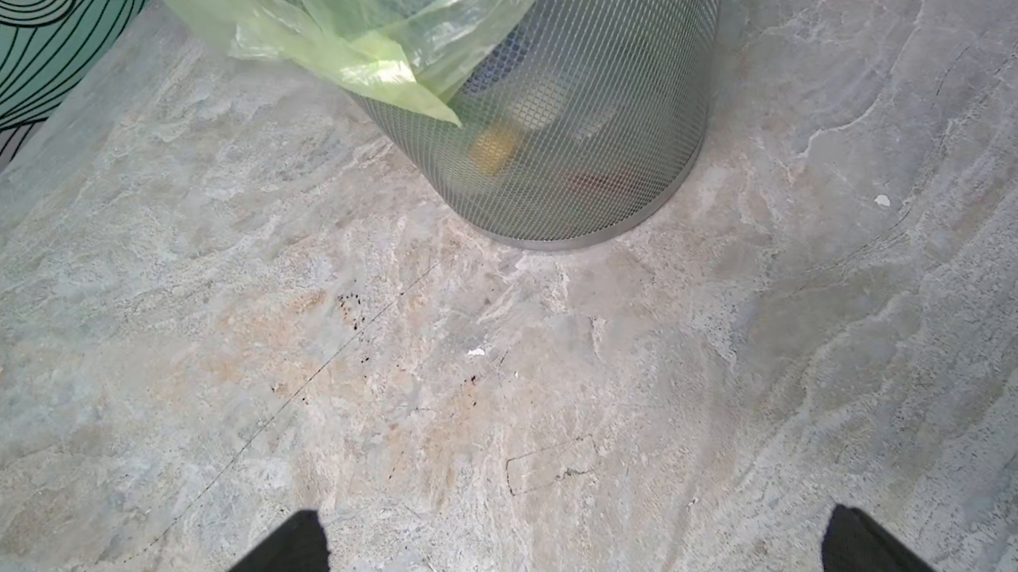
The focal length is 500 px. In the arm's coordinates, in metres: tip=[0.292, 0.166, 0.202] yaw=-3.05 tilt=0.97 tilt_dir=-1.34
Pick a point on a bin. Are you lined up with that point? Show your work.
Bin: pixel (650, 42)
Spot straight below the gripper: (639, 536)
Gap right in the image ≈ 0.028 m
Gap up in the image ≈ 0.175 m
Image right, in the arm's axes = (cos(yaw), sin(yaw)) = (cos(-3.05), sin(-3.05)) = (-0.996, -0.091)
Image up, in the arm's axes = (-sin(yaw), cos(yaw)) = (0.091, -0.996)
Move = gap right × image right + gap up × image up = 0.028 × (-0.996, -0.091) + 0.175 × (0.091, -0.996) = (-0.012, -0.177) m
Target = tip + move = (0.292, 0.166) + (-0.012, -0.177) = (0.280, -0.011) m
Length of the move = √((-0.012)² + (-0.177)²) = 0.177 m
Lined up (within 0.02 m)? 0.177 ≥ 0.02, so no
